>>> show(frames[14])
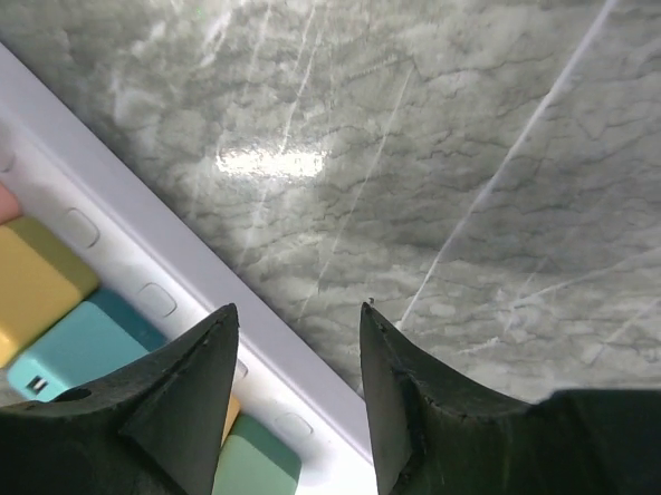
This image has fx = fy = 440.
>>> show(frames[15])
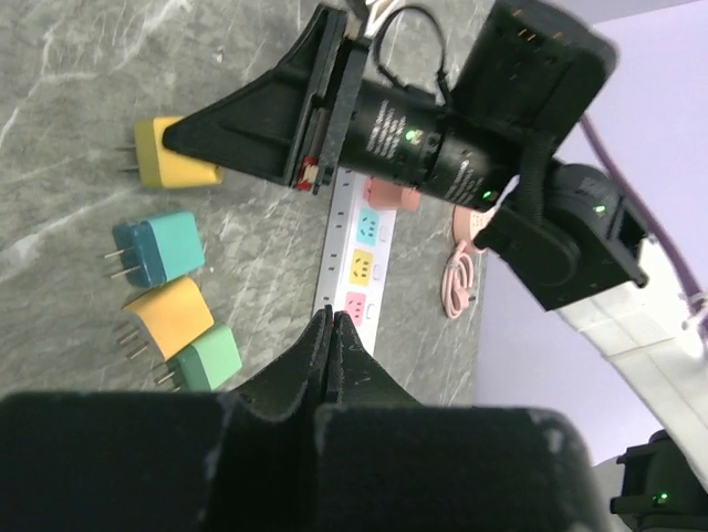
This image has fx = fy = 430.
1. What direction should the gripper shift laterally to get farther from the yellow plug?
right
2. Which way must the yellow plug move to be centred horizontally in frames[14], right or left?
right
